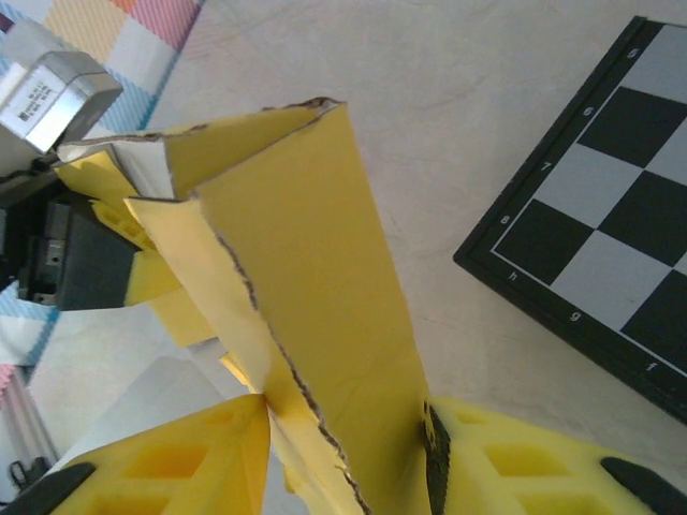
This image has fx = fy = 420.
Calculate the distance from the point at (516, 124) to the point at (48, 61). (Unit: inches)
~11.6 inches
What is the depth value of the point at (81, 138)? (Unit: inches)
Approximately 8.7 inches.
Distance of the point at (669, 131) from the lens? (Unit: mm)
About 223 millimeters.
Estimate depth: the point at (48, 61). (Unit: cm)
Maybe 17.9 centimeters.
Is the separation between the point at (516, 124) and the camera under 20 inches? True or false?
true
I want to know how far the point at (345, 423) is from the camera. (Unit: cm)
It's 7.9 centimeters away.
